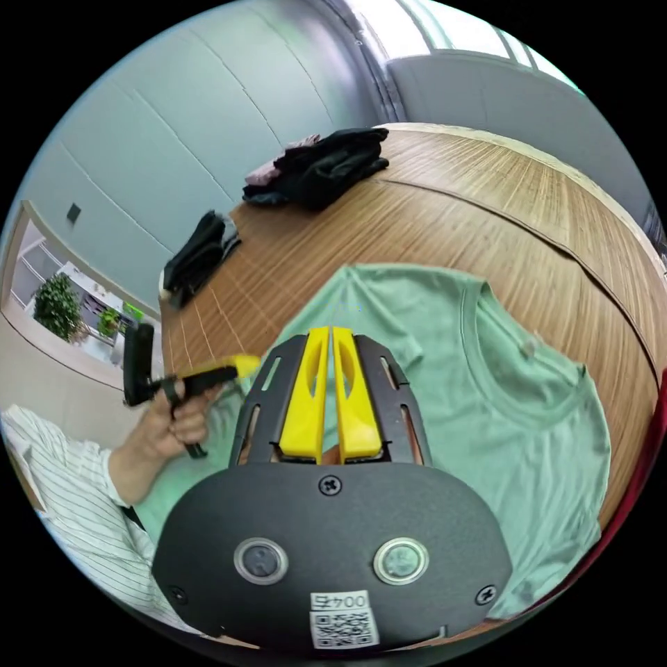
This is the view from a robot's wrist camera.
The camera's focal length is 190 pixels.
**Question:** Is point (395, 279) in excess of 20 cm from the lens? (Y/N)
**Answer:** Y

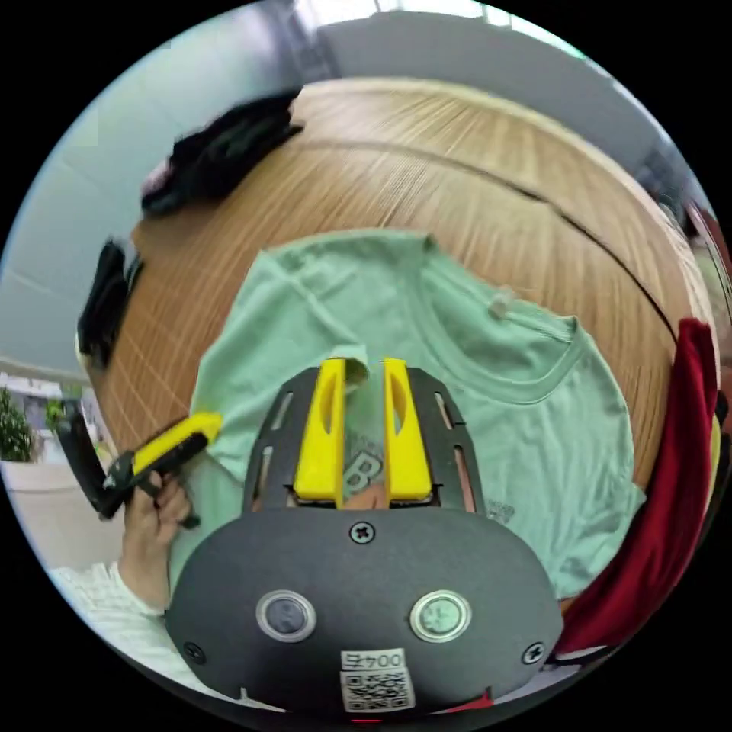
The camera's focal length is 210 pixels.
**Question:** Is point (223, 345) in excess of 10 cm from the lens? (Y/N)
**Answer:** Y

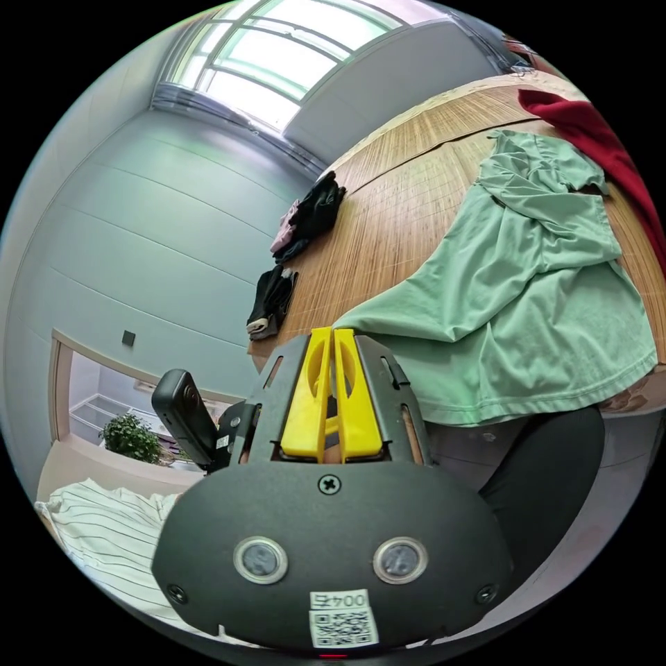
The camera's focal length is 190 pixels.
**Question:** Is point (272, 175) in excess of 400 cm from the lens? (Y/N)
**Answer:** N

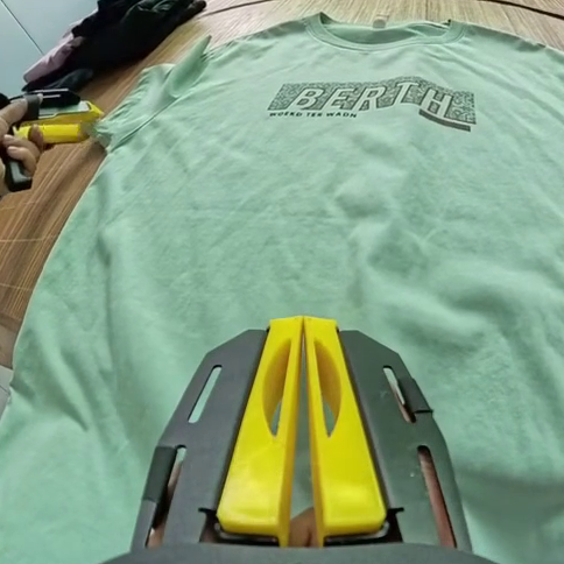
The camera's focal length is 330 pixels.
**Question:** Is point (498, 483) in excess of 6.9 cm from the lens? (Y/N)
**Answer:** Y

